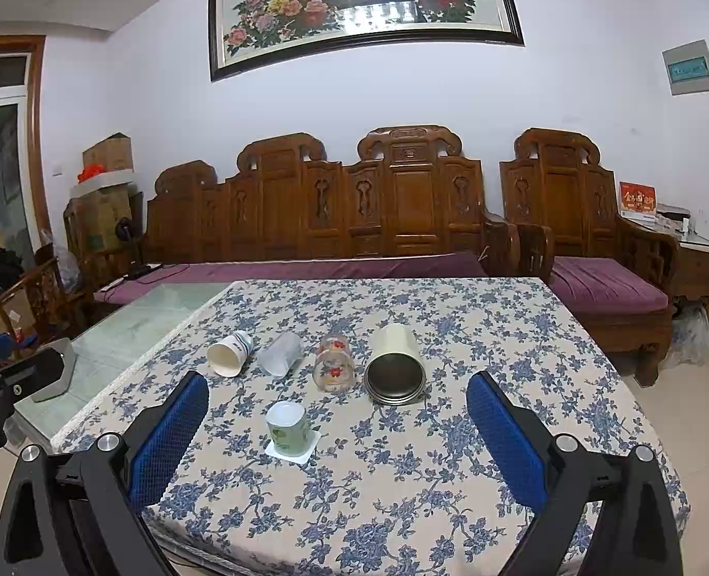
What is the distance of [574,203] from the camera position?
1327 mm

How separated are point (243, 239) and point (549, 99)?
1884 millimetres

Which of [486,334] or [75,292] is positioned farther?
[75,292]

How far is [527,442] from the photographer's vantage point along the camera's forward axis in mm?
72

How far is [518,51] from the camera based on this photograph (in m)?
1.189

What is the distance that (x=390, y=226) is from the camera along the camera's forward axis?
1561mm

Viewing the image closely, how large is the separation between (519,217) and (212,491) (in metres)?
1.614

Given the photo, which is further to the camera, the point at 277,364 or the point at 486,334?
the point at 486,334

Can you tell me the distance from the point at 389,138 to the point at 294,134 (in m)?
0.518

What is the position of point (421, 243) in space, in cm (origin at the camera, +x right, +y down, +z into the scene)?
(32.8, -21.5, 153.4)

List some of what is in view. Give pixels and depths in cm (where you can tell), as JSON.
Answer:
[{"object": "white paper cup", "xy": [230, 352], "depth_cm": 53.5}, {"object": "cream steel-lined tumbler", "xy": [395, 365], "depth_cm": 48.0}, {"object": "clear plastic cup", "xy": [281, 355]}, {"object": "green label", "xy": [288, 426], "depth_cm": 35.3}]

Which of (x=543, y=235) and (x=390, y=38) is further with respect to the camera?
(x=390, y=38)

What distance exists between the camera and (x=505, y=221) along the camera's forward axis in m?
1.011

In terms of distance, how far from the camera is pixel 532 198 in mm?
1387

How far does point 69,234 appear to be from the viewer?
61.04 inches

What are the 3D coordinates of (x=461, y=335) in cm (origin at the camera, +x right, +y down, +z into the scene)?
(21.9, 9.7, 62.3)

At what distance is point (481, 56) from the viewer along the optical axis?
1.253 metres

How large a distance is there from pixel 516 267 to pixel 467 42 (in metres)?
1.262
